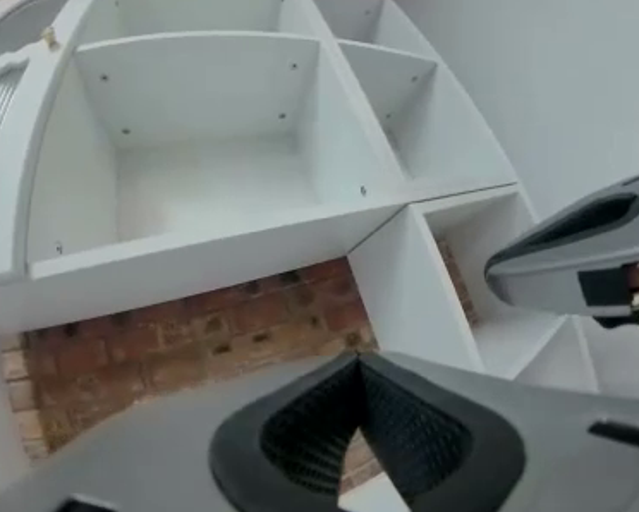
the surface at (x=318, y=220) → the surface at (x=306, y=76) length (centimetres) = 32.2
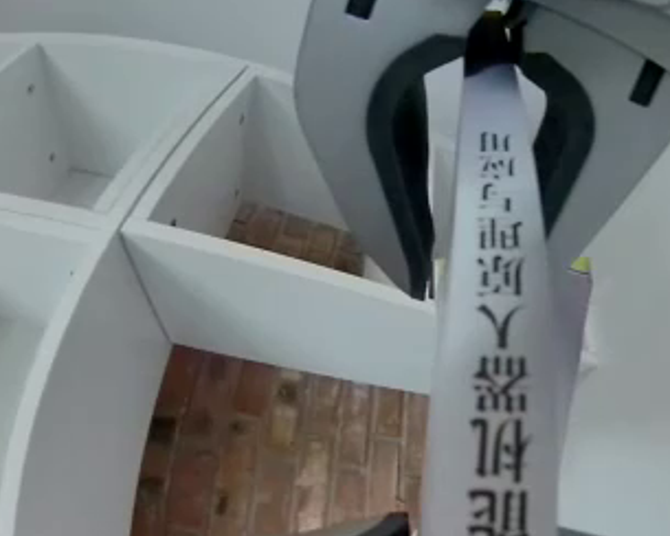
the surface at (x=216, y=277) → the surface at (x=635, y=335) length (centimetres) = 45.3
